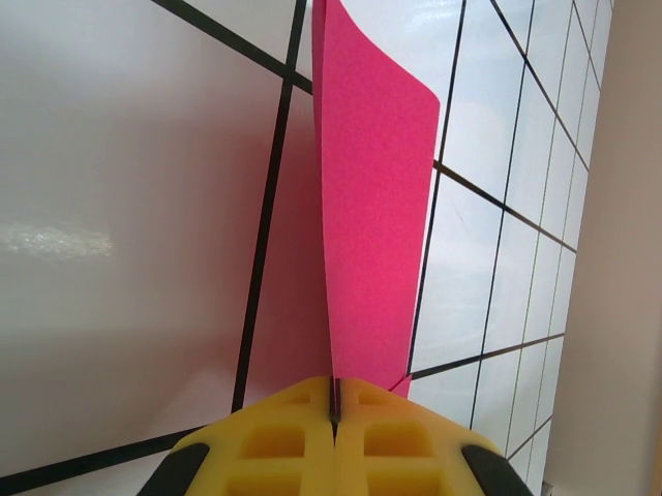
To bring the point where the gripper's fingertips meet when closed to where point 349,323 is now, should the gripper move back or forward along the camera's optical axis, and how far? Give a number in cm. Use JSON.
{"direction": "forward", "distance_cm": 4.2}

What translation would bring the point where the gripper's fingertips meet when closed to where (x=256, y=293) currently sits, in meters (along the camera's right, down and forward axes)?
(-0.022, -0.022, 0.022)

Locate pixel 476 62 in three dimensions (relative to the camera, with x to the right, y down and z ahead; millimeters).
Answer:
(77, -98, 211)

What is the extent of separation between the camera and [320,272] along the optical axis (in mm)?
135

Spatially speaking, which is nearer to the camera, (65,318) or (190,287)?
(65,318)

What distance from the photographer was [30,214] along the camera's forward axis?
73 millimetres

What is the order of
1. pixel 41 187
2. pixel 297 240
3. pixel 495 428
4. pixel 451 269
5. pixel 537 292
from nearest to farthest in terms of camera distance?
pixel 41 187 < pixel 297 240 < pixel 451 269 < pixel 495 428 < pixel 537 292

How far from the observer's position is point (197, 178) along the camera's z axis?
0.097 meters

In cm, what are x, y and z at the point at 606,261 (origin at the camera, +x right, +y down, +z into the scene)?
(35.6, 1.5, 51.9)

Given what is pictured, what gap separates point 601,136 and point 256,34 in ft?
1.897

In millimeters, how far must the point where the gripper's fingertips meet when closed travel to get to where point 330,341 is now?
42

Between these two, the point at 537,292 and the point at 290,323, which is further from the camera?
the point at 537,292

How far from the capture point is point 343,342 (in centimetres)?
13.5

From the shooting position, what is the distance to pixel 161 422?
0.097 meters

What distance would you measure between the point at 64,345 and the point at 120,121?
1.81 inches

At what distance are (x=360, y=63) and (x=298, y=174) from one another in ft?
0.125

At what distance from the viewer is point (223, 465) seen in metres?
0.059

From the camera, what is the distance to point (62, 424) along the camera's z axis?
0.081 m

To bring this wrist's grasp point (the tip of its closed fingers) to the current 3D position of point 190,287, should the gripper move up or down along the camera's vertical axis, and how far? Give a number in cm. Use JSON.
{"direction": "up", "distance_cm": 2.5}

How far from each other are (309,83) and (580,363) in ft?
1.833

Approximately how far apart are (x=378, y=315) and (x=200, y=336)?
0.222ft

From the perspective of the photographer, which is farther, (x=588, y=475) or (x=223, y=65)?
(x=588, y=475)

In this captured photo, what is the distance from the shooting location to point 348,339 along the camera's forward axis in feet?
0.447

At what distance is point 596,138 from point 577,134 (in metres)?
0.145

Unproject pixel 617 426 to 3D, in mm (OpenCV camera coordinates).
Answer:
(357, 218, 502)

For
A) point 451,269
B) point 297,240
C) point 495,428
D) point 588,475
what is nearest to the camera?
point 297,240

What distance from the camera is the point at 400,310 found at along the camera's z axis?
0.533ft
